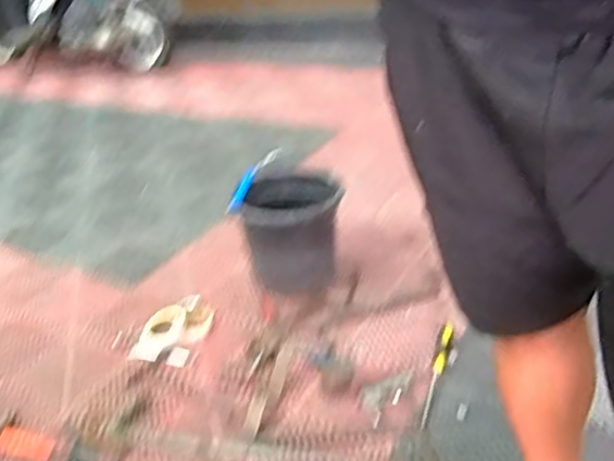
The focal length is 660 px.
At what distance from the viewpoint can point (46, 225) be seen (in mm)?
2077

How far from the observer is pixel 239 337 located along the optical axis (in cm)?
146.1

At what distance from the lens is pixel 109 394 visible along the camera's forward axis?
1.300m

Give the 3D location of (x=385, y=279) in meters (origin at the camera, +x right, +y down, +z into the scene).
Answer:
(0.187, 0.119, 1.631)

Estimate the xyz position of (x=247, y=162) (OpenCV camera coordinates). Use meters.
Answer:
(-0.223, -0.252, 2.450)

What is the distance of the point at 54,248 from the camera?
192.0cm

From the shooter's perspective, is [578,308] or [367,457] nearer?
[578,308]

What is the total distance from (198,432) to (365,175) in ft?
3.973

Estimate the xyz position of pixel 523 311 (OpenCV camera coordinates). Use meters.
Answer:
(0.221, 0.083, 0.704)

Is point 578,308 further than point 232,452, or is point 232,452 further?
point 232,452

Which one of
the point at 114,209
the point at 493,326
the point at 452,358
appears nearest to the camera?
the point at 493,326

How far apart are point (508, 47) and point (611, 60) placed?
2.64 inches

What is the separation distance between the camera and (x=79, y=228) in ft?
6.684

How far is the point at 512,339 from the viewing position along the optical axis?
29.94 inches

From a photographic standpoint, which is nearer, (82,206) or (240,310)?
(240,310)

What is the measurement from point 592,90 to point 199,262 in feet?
4.491

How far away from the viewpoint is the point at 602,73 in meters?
0.468

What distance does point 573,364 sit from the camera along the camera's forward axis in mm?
787

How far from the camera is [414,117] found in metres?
0.576

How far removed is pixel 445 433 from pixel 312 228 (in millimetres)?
526

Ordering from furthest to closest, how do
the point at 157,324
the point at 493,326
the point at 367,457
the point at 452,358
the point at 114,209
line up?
the point at 114,209, the point at 157,324, the point at 452,358, the point at 367,457, the point at 493,326

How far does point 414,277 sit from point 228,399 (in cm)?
56.7

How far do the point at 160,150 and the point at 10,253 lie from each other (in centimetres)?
86.9
